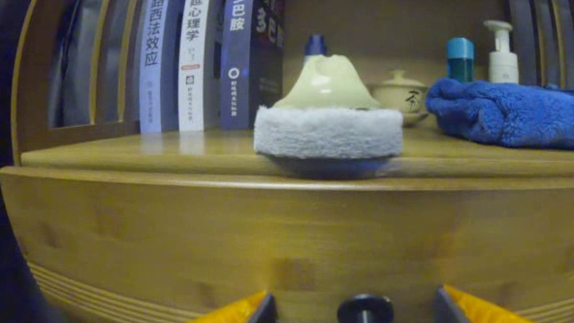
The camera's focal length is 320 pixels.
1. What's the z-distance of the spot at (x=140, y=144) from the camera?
Depth: 9.1 inches.
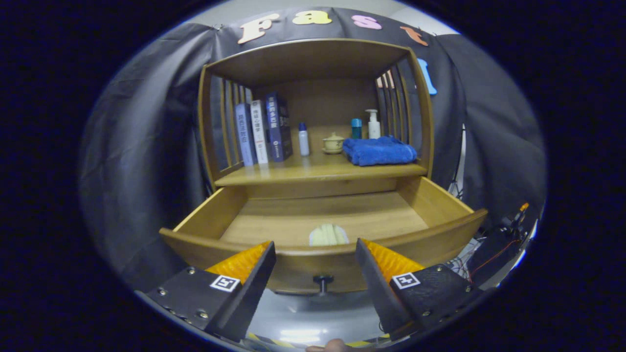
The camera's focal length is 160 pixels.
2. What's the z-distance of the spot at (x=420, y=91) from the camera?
Depth: 10.2 inches.
